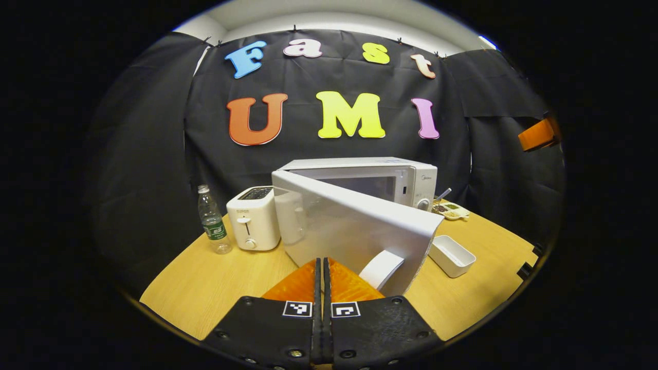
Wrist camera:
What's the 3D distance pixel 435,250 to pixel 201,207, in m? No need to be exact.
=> 0.57
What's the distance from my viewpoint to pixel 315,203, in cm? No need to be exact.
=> 20
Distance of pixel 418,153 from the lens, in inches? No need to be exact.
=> 31
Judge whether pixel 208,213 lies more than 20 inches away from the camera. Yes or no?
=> no
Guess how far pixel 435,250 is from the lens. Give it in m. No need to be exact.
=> 0.30
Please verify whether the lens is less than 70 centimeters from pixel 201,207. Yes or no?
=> yes
